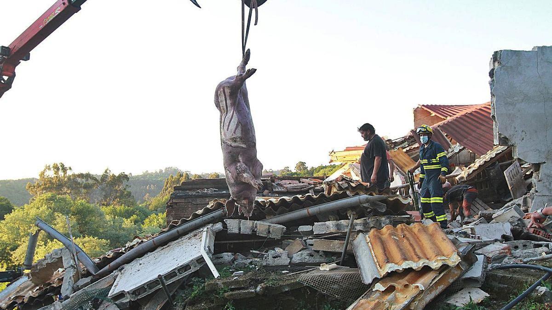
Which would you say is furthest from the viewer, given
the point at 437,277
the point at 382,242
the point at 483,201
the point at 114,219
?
the point at 114,219

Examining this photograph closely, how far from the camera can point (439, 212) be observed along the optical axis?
24.1ft

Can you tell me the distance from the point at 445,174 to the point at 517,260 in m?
1.92

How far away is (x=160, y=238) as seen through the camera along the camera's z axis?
7.12 metres

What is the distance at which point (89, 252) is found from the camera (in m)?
19.0

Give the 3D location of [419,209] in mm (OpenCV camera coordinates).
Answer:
(2954, 1128, 9031)

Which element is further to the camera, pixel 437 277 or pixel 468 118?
pixel 468 118

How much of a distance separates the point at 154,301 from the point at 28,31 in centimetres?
943

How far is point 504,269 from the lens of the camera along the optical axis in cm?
500

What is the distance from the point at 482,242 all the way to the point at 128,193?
54.0 metres

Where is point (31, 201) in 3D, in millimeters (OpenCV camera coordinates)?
(-20261, 3896, 36375)

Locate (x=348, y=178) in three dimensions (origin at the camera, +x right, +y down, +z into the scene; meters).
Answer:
(2.34, 0.76, 14.18)

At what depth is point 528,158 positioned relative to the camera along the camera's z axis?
9.07 m

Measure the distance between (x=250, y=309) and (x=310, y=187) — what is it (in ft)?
25.2

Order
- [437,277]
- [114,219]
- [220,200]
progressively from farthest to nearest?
[114,219]
[220,200]
[437,277]

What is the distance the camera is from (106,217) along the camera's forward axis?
31109 millimetres

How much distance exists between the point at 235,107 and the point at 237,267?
2318 millimetres

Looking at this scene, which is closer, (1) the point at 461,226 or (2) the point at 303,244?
(2) the point at 303,244

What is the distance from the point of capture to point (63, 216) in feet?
82.3

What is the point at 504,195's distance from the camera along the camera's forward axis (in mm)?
11922

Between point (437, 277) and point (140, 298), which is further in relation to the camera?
point (140, 298)

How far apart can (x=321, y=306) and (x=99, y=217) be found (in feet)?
88.3

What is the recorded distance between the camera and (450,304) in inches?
173
